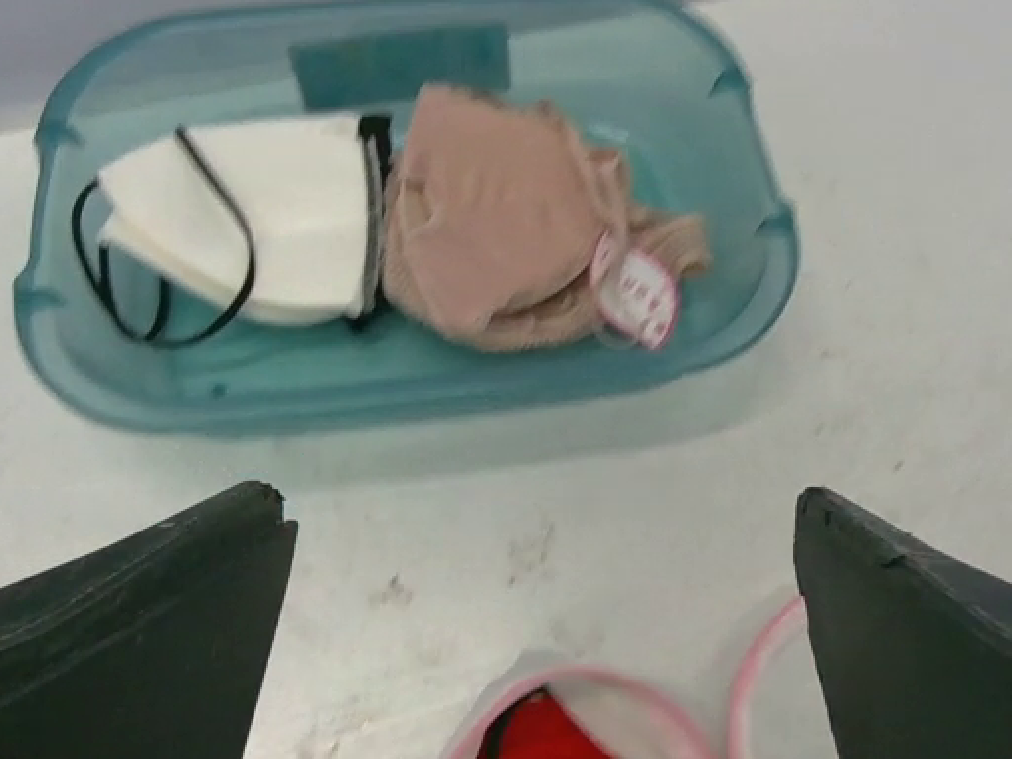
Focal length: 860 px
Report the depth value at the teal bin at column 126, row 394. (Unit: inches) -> Approx. 14.7in.
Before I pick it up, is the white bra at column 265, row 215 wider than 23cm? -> No.
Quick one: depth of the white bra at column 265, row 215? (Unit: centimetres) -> Approx. 45.1cm.
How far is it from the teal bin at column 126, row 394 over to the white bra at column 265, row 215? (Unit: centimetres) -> Approx. 12.8cm.
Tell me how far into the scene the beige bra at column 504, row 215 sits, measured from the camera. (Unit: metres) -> Approx. 0.453m.
